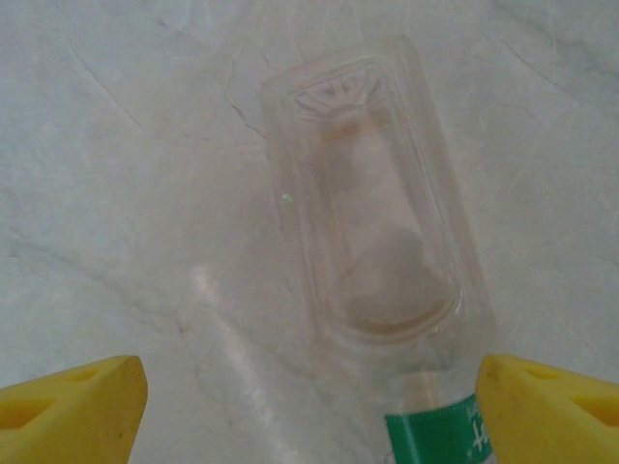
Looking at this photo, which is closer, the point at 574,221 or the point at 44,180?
the point at 574,221

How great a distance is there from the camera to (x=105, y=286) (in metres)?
0.202

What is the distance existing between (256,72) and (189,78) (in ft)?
0.126

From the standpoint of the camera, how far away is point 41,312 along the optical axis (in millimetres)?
211

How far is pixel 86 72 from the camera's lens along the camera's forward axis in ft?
0.715

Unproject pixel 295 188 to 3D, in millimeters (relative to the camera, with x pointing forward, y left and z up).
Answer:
(179, 4, 21)

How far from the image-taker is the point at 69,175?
0.215 metres

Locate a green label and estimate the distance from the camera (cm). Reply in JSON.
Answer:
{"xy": [440, 435], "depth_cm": 10.9}

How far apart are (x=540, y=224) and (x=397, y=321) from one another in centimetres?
6.9

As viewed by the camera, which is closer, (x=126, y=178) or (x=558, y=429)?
(x=558, y=429)

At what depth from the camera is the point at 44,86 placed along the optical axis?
226 mm

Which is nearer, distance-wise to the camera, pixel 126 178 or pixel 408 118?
pixel 408 118

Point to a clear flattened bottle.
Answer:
[372, 222]

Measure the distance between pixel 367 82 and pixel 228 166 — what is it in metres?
0.077

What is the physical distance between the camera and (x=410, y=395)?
157mm

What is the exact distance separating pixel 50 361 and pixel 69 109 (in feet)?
0.468

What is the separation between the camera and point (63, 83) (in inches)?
8.73

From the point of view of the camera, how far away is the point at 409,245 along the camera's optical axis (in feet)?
0.534

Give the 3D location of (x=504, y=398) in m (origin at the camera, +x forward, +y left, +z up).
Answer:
(0.081, -0.043, -0.036)
